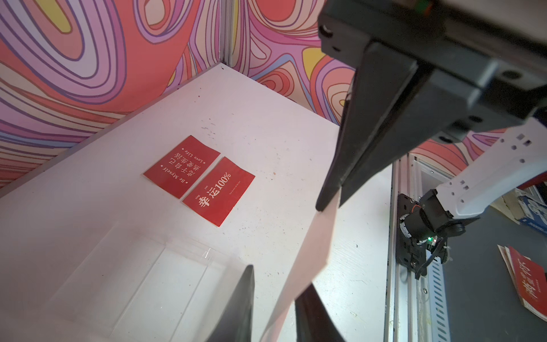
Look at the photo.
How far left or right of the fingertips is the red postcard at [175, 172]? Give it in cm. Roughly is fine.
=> I'd say 22 cm to the left.
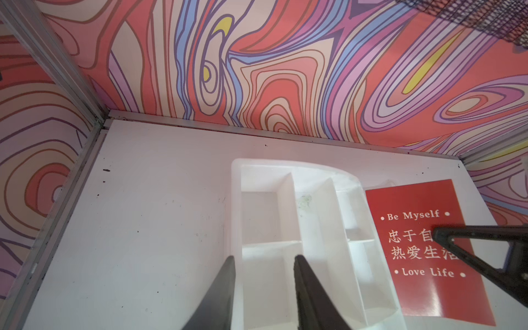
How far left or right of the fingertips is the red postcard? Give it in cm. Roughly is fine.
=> I'd say 21 cm to the right.
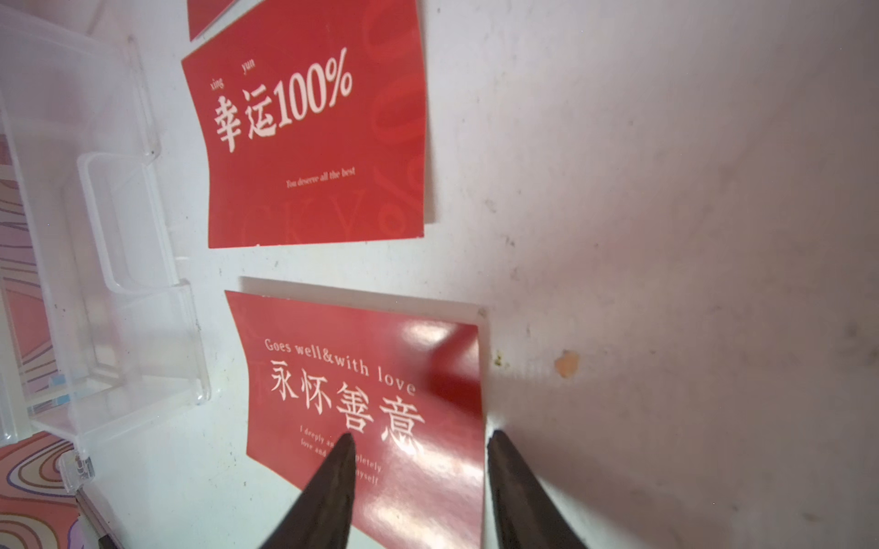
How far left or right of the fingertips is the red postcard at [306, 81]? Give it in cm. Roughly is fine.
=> I'd say 5 cm to the left.
